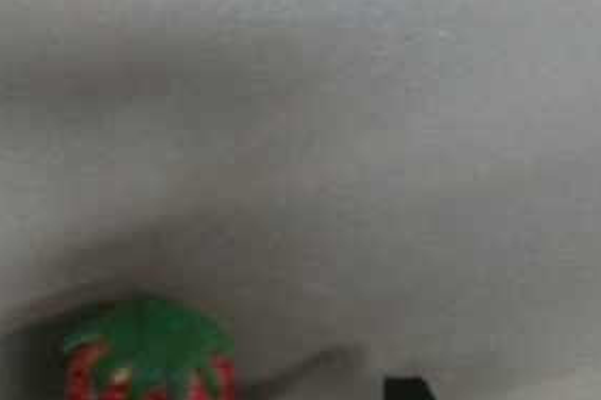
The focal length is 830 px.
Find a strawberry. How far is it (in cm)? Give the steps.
Pixel: (150, 373)
Edges: (66, 393), (232, 389)
Size in the image = sqrt((232 - 66)^2 + (393 - 389)^2) = 166 px
Real size: about 2.9 cm
Distance from the camera = focal length * real size / size in the image = 830 * 2.9 / 166 = 14.5 cm
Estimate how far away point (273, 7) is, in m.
0.153
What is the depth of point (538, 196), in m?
0.158
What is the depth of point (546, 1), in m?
0.154
